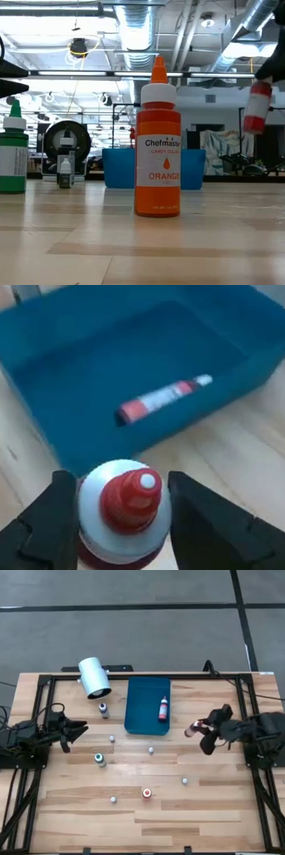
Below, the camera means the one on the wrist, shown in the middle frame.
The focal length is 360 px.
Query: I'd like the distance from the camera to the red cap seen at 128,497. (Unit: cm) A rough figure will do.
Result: It's 9 centimeters away.
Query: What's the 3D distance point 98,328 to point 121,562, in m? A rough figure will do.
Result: They're about 0.36 meters apart.
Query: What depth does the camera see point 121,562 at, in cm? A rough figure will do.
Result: Estimated at 10 centimeters.
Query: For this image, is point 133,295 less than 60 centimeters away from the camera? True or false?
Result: True
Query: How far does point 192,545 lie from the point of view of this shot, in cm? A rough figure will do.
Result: About 9 centimeters from the camera.
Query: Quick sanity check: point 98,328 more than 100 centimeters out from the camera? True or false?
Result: False
